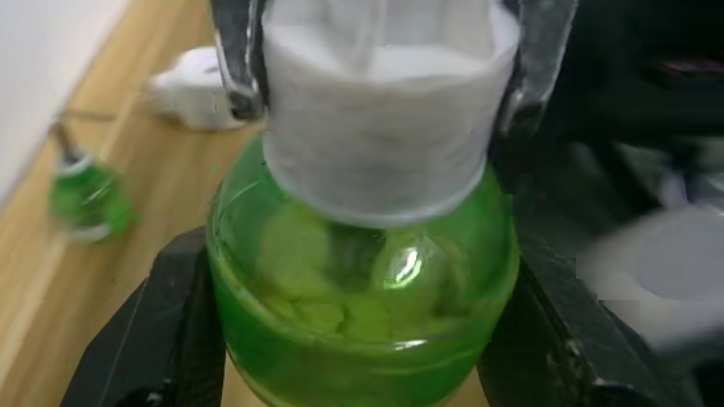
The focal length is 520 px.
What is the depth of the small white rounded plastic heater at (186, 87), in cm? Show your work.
Physical size ≈ 5.1 cm
Endpoints: (176, 58), (200, 129)
Size in the image = √((200 - 176)² + (129 - 58)²) = 75 px
Depth = focal length · physical size / size in the image = 520 · 5.1 / 75 = 35.4 cm
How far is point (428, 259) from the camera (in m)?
0.06
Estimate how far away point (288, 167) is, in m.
0.06
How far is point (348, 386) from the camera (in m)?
0.07
